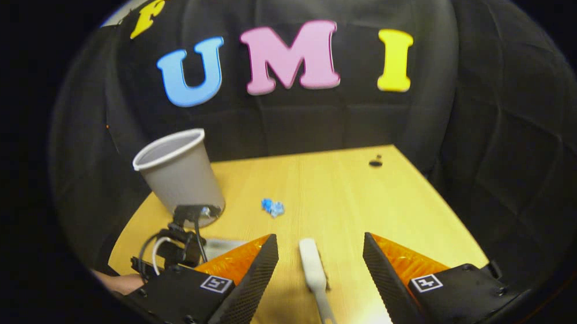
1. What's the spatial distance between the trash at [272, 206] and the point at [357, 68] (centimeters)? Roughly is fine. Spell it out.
Fifty-six centimetres.
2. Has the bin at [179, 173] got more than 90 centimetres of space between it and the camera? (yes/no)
No.
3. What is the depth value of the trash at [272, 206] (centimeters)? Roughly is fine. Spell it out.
Fifty centimetres.
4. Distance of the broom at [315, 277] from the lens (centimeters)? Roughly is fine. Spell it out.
Twenty-six centimetres.
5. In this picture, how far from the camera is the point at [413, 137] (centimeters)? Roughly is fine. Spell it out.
Sixty-six centimetres.
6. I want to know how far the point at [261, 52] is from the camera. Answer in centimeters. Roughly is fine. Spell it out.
Forty-nine centimetres.
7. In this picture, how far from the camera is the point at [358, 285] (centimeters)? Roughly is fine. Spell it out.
Twenty-six centimetres.
